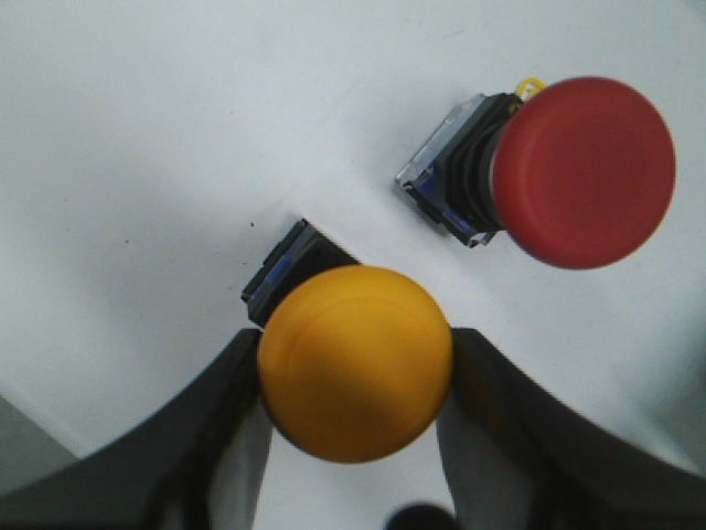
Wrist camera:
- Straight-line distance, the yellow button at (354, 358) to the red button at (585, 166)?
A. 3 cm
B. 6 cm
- B. 6 cm
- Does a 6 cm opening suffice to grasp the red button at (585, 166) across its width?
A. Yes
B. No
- A. Yes
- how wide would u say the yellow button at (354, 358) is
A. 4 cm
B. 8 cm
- A. 4 cm
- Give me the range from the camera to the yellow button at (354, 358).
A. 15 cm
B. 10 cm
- B. 10 cm
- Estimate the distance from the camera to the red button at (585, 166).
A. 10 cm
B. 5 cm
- A. 10 cm
